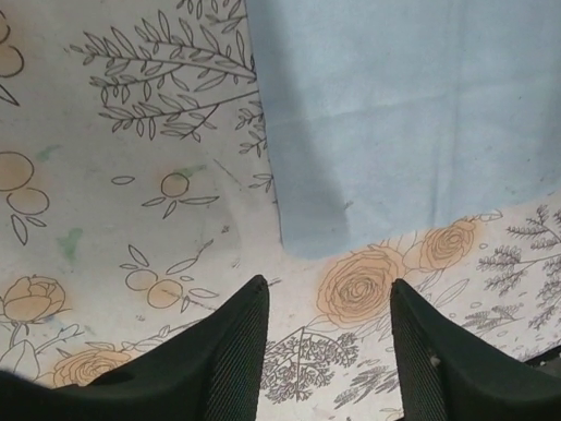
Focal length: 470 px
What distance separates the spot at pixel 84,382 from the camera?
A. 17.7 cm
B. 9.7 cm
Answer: A. 17.7 cm
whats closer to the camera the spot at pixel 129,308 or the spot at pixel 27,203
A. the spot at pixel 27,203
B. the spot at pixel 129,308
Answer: A. the spot at pixel 27,203
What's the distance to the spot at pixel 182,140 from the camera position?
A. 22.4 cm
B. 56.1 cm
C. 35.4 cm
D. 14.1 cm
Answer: D. 14.1 cm
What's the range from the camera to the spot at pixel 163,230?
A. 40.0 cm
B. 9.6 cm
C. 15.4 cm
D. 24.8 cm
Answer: C. 15.4 cm
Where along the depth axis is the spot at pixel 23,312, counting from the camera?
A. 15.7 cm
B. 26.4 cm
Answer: A. 15.7 cm
